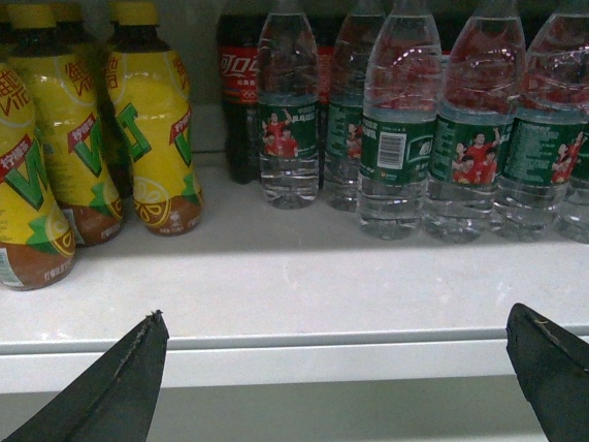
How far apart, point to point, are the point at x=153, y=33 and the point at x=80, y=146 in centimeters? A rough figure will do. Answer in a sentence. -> Going straight from the point at x=153, y=33 to the point at x=80, y=146 covers 11 centimetres.
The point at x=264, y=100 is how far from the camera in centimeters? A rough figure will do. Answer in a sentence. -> The camera's distance to the point at x=264, y=100 comes out to 42 centimetres.
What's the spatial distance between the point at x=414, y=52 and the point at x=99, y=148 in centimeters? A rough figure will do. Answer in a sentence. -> The direct distance between the point at x=414, y=52 and the point at x=99, y=148 works out to 28 centimetres.
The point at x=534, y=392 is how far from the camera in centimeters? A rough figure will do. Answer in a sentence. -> The image puts the point at x=534, y=392 at a depth of 9 centimetres.
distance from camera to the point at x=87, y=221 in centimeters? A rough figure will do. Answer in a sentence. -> Seen from the camera, the point at x=87, y=221 lies at a depth of 38 centimetres.
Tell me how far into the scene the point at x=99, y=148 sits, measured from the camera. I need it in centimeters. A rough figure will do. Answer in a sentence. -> The estimated depth of the point at x=99, y=148 from the camera is 37 centimetres.
